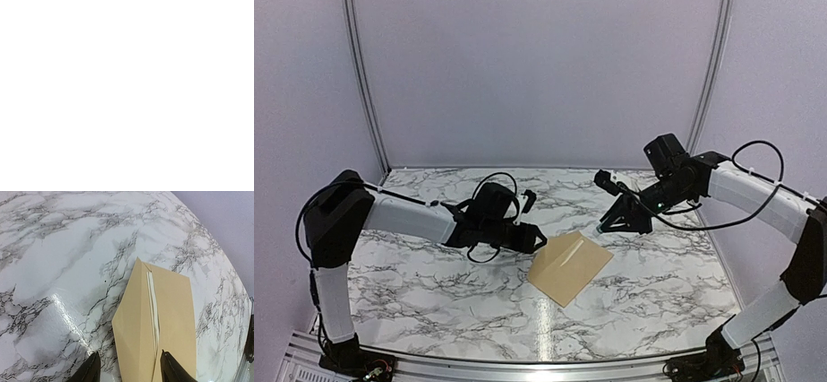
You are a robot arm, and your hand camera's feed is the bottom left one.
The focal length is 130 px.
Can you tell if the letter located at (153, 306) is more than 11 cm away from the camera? Yes.
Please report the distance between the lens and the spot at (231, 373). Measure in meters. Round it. Around 0.22 m.
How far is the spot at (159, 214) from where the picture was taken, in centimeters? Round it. Around 31 cm.
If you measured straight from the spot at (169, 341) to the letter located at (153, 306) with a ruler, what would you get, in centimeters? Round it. Around 6 cm.
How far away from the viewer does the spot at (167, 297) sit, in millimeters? Around 215 mm.
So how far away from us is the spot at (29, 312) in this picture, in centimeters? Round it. Around 13 cm.
